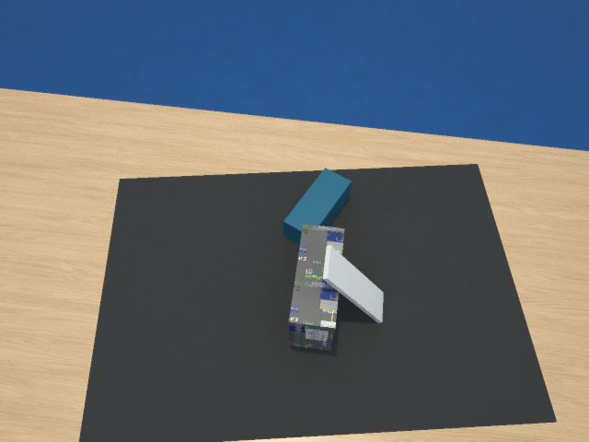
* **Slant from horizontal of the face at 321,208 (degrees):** 0°
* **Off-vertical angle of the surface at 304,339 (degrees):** 0°
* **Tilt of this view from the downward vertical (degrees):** 32°
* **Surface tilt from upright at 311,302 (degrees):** 90°
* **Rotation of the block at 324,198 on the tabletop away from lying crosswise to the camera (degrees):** 57°
